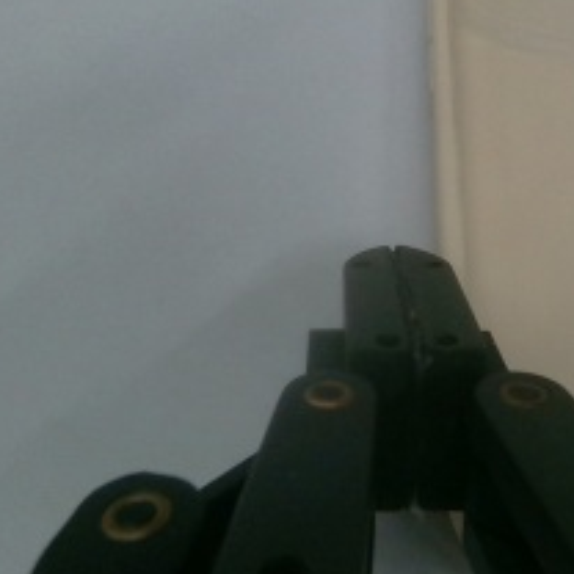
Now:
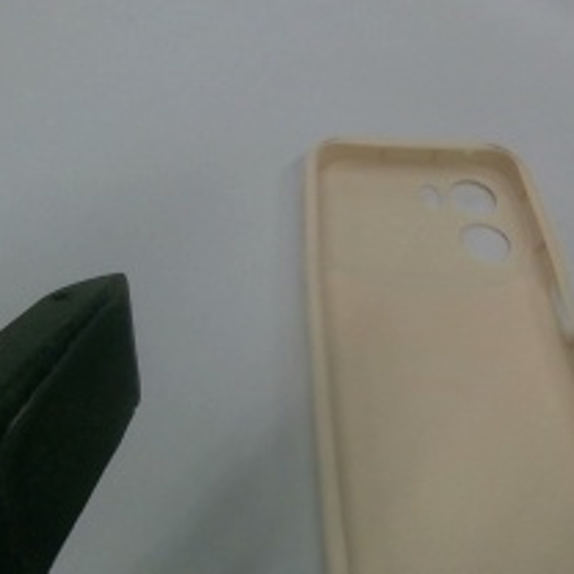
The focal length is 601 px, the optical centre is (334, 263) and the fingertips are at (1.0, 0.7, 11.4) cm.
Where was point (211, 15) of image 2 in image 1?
out of view
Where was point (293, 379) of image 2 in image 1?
[411, 169]
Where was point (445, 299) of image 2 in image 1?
out of view
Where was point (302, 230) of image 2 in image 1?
out of view
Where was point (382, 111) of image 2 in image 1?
out of view
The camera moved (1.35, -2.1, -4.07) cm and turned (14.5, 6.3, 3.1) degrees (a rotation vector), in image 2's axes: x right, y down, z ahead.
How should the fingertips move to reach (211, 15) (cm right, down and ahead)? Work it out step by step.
In image 1: out of view, so can't triangulate
Depth by eye ≈ 27.3 cm
Right of the camera = (x - centre x) × depth / focal length = (211 - 334) × 27.3 / 601 = -5.6 cm
Down from the camera = (y - centre y) × depth / focal length = (15 - 263) × 27.3 / 601 = -11.3 cm
Offset = (right, down, depth) - fingertips = (-5.6, -11.3, 27.3) - (1.0, 0.7, 11.4) = (-6.6, -12.0, 15.9) cm
Between the fingers? no
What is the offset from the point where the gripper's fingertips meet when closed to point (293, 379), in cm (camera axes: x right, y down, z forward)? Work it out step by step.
In image 1: (411, 169)
Lens distortion: small
Without the rotation = (411, 169) rotated by (-14.5, -6.3, -3.1) degrees = (343, 320)
Parallax in y = 320 - 379 = -59 px
Pixels from centre = 320 - 263 = 57 px
Depth = (focal length × move down - pixels from centre × move ahead) / parallax = (601 × (-2.1) - 57 × (-4.07)) / (-59) = (-1262.1 - (-231.99)) / (-59) = -1030.11 / (-59) = 17.5 cm
Right of the camera = (x - centre x) × depth / focal length = (293 - 334) × 17.5 / 601 = -1.2 cm
Down from the camera = (y - centre y) × depth / focal length = (379 - 263) × 17.5 / 601 = 3.4 cm
Offset = (right, down, depth) - fingertips = (-1.2, 3.4, 17.5) - (1.0, 0.7, 11.4) = (-2.2, 2.7, 6.1) cm
Between the fingers? no
